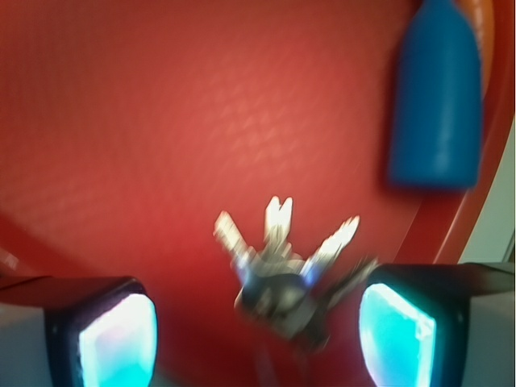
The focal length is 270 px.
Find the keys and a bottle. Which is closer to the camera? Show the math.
Keys: at (278, 269), depth ~ 12.2 cm
Bottle: at (436, 105), depth ~ 9.2 cm
Comparison: 9.2 < 12.2
Closer to the camera: bottle
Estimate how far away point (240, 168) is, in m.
0.125
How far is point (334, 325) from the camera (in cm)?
12.3
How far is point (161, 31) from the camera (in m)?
0.124
